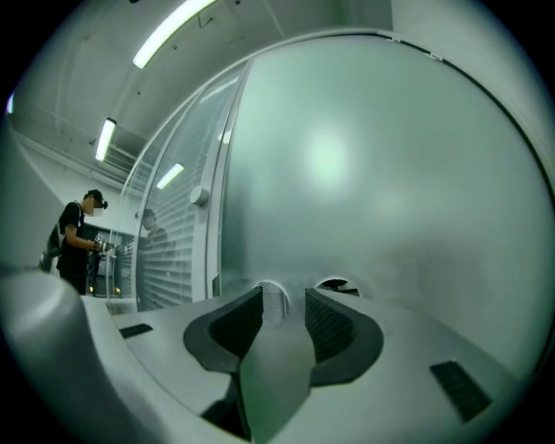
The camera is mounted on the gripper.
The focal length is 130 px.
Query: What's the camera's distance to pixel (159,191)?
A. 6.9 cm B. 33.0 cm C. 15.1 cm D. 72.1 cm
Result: B.
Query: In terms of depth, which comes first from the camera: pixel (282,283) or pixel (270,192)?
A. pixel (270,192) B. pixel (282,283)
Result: B.
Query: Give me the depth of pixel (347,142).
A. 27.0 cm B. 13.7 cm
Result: B.
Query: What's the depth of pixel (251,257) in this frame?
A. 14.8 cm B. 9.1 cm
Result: A.
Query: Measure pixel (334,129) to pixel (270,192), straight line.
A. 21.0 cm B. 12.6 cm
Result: B.
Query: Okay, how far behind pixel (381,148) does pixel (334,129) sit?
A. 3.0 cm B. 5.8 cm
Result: A.
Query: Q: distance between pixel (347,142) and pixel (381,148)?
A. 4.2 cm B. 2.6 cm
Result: A.
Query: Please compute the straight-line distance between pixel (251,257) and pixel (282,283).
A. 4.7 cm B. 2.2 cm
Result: A.
